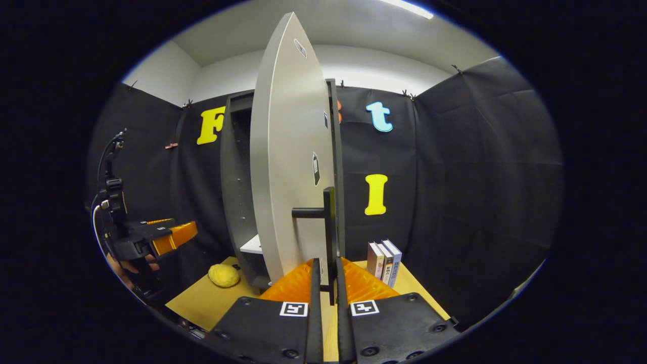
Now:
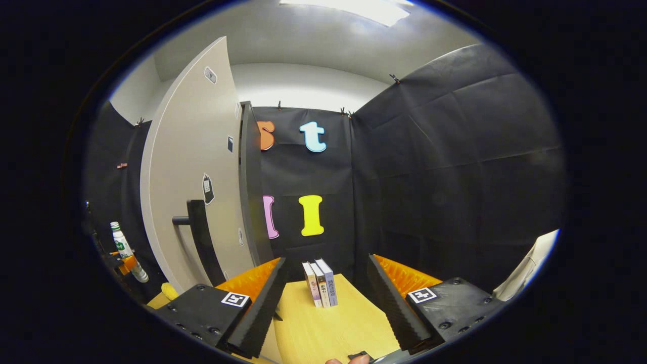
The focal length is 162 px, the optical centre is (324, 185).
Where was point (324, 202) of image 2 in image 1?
[389, 183]
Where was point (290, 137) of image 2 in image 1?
[357, 116]
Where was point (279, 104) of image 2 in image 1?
[342, 83]
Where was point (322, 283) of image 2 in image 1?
[389, 264]
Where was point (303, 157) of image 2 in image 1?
[369, 136]
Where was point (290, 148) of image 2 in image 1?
[357, 126]
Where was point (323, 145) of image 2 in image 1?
[390, 126]
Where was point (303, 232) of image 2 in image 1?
[366, 211]
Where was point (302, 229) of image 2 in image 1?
[366, 208]
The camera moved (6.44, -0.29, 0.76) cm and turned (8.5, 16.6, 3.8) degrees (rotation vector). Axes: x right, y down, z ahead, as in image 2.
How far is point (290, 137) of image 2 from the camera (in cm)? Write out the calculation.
In image 1: (357, 116)
Lens distortion: too large to triangulate
Depth ≈ 53.0 cm
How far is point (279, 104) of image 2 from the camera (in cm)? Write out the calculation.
In image 1: (342, 83)
Lens distortion: too large to triangulate
Depth ≈ 54.8 cm
